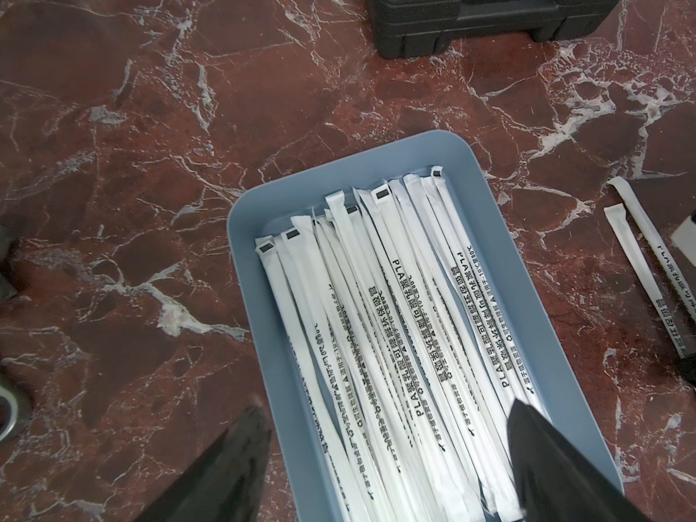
My fingers vs the blue-grey storage box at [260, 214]: how far apart, left to right?
A) 9.8 centimeters left
B) 9.8 centimeters right
A)
In the approach direction, what's the distance between the fingertips and the blue-grey storage box?
A) 33.9 centimeters
B) 16.1 centimeters
B)
